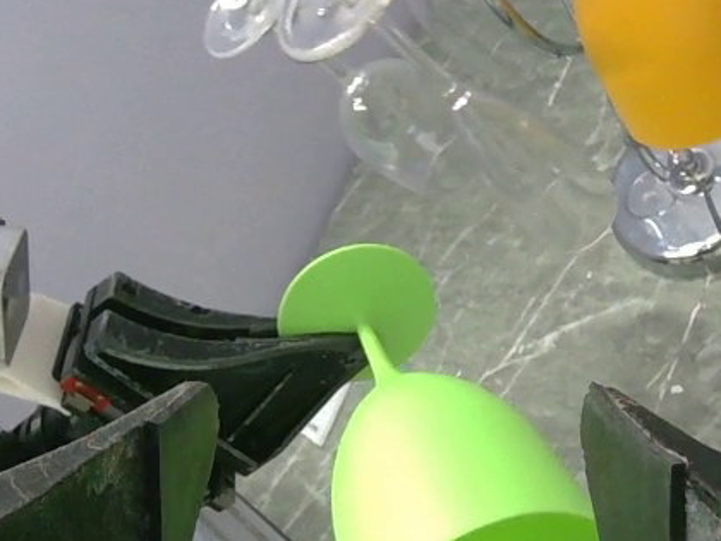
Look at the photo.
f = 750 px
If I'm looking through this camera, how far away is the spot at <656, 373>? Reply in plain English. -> It's about 50.3 cm away.
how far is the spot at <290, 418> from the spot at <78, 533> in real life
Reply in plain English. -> Approximately 25.9 cm.
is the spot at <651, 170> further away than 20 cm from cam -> Yes.
